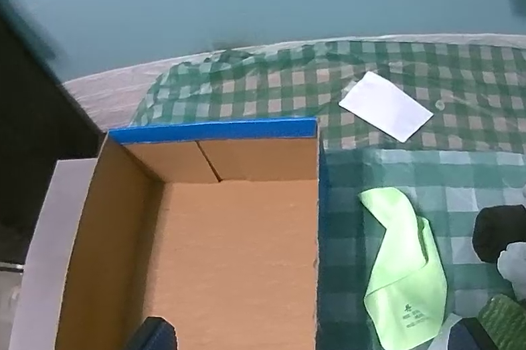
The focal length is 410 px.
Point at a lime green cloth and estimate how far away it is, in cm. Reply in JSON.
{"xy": [401, 278], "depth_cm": 39.6}
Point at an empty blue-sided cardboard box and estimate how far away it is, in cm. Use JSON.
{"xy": [205, 267], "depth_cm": 42.8}
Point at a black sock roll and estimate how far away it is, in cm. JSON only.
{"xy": [501, 232], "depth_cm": 36.4}
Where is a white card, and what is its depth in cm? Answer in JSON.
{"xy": [384, 106], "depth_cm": 88.3}
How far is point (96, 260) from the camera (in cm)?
36.8
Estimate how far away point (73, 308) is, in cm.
32.6
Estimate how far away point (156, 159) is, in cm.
43.2
